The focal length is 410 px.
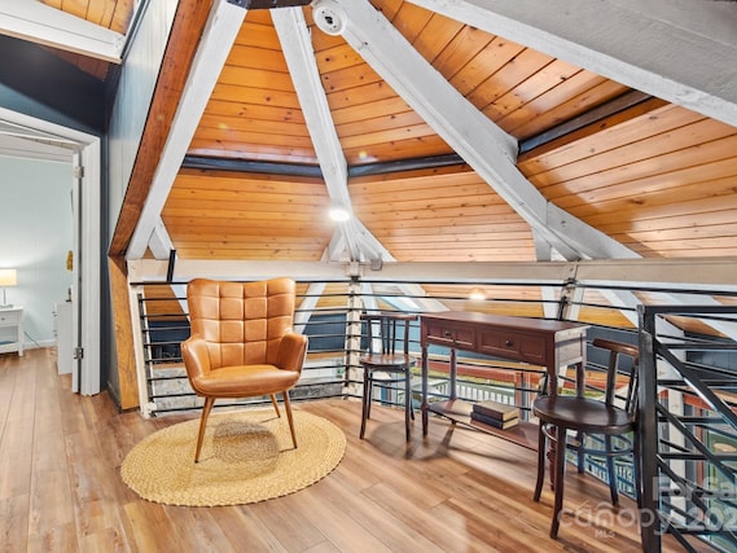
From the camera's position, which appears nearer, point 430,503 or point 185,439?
point 430,503

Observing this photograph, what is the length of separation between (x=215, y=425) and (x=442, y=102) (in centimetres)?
241

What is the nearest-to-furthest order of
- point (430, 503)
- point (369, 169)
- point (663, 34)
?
1. point (663, 34)
2. point (430, 503)
3. point (369, 169)

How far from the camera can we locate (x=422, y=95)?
203cm

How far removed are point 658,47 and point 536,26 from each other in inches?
11.9

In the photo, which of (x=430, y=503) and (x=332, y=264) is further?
(x=332, y=264)

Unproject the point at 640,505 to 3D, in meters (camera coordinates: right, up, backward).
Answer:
(1.04, -0.88, -1.57)

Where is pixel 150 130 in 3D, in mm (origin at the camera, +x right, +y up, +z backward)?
(-1098, 739, -2086)

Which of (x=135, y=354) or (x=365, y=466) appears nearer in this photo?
(x=365, y=466)

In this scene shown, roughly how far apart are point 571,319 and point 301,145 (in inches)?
88.7

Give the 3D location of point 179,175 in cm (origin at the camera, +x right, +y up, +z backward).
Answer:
(-136, 73, -298)

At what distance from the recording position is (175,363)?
4.85 meters

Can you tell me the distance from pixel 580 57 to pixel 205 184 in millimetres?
2666

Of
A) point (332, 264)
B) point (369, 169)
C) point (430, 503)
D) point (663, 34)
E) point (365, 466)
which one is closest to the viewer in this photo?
point (663, 34)

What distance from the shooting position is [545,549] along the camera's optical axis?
1.54 m

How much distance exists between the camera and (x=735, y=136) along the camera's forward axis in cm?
158

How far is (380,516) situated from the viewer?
5.78 ft

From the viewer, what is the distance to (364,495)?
192cm

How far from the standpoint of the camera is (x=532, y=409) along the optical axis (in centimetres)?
171

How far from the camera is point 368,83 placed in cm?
238

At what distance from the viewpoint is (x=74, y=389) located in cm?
348

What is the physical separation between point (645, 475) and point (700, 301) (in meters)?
1.99

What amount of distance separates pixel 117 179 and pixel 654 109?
3.25 metres
